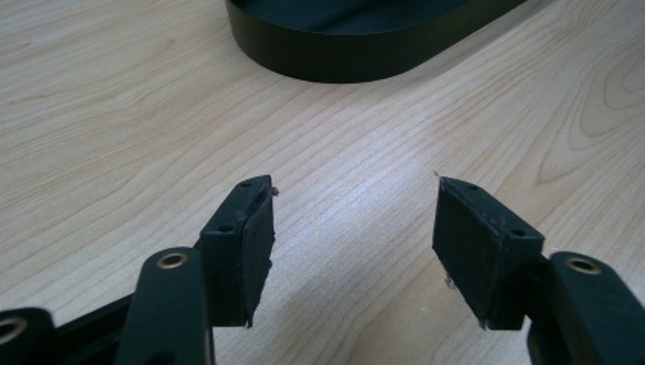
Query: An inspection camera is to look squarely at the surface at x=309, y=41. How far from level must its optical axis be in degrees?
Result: 4°
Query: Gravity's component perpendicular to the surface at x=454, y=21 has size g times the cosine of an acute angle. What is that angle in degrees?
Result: 87°
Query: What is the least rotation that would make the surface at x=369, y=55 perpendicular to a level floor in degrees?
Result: 4°
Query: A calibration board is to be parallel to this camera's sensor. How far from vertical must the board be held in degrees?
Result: 55°
